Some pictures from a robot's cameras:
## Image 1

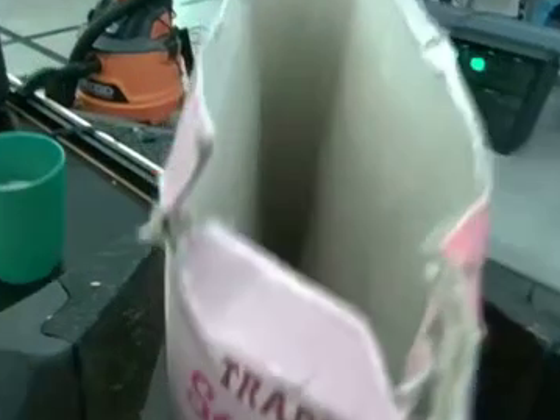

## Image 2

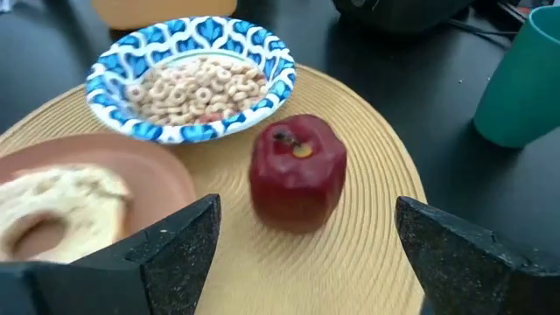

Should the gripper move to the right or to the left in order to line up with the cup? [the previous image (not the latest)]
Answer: left
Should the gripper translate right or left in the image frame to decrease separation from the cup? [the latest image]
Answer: right
